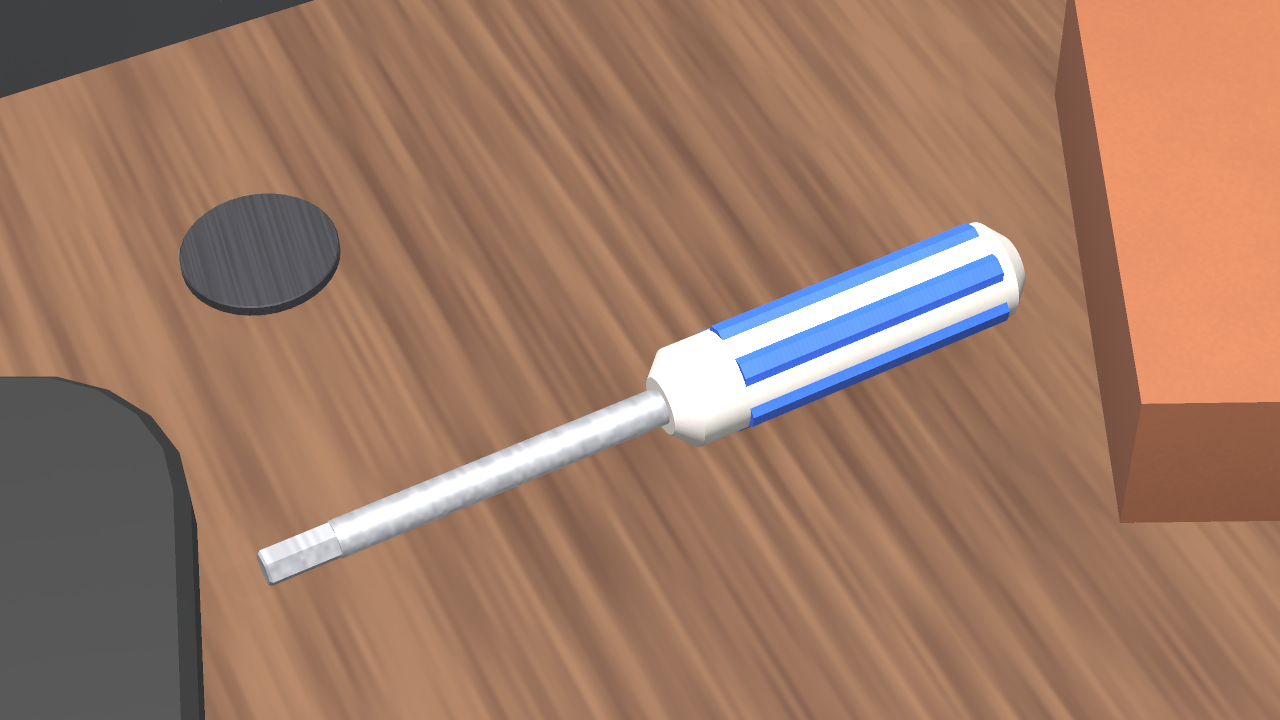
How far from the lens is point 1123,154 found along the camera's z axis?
1.206 feet

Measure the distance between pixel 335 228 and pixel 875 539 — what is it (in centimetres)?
9.6

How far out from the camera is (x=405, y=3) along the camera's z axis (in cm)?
42.9

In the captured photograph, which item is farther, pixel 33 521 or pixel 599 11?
pixel 599 11

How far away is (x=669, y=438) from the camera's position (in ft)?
1.204

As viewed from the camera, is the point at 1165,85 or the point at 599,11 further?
the point at 599,11

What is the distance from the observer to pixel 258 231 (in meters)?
0.392

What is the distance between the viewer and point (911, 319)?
0.365 meters

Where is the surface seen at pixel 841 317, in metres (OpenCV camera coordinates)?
(0.027, -0.006, 0.362)

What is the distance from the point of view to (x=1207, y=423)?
1.116 feet

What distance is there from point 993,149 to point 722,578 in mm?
91

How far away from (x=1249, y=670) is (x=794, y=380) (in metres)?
0.071

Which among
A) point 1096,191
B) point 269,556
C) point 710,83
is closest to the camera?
point 269,556

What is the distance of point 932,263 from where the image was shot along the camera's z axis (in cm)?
36.7

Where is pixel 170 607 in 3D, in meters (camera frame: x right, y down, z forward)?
(-0.059, 0.031, 0.337)

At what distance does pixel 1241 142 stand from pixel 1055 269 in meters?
0.034

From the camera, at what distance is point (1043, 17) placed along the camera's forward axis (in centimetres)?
42.4

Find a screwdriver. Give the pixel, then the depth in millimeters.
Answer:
[725,378], 356 millimeters
